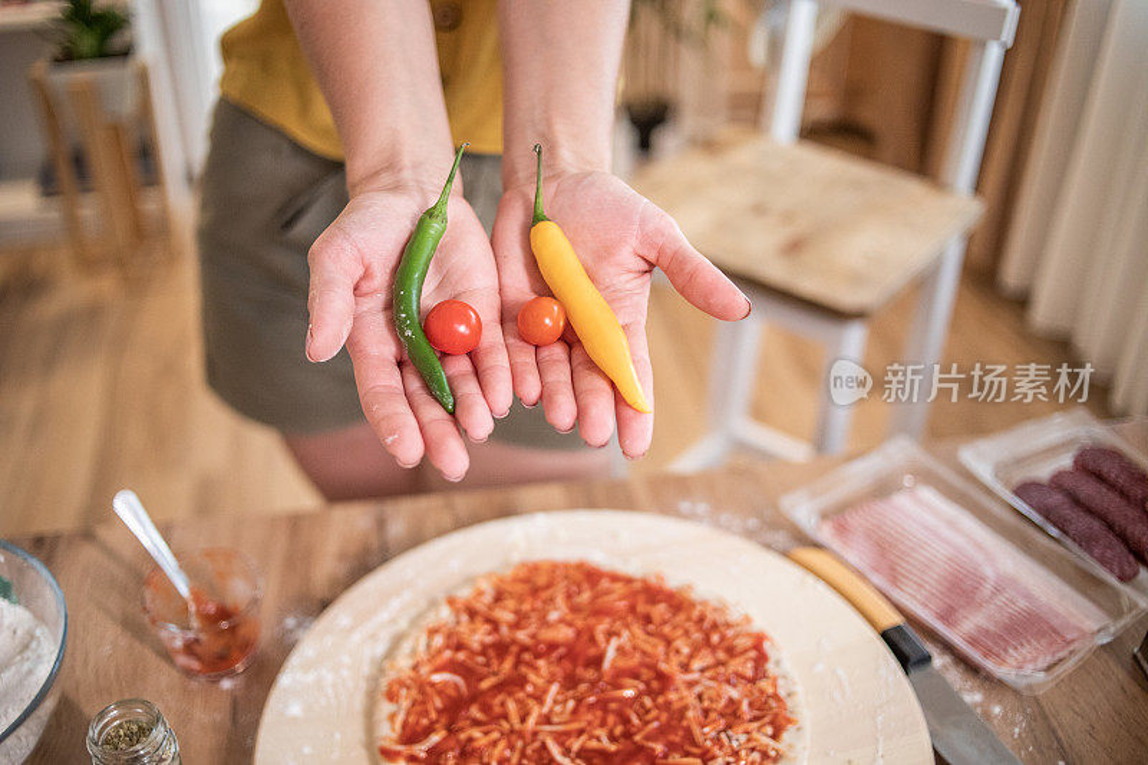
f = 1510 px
The yellow chili pepper at (581,302): how wide? I need it in centimetres. Reply in plain English.
About 2.1 cm.

Does the width of the glass jar with red sauce at (208,613) exceed 20 cm? True or false?
False.

How far away does the green chili pepper at (412,293) sit from the point where this was shot? I need it in centimetres. Reply in plain English.
83.1 cm, roughly.

Give an estimate of the overall length of the green chili pepper at (412,293). I need it in centimetres. Reply in plain English.
My estimate is 14.6 cm.

Tell me the actual length of the yellow chili pepper at (581,302). I need it in centimetres. Reply in plain English.
Roughly 15.8 cm at its longest.

Quick one: depth of the yellow chili pepper at (581,302)? I need it in centimetres. Reply in plain English.
It's about 83.3 cm away.

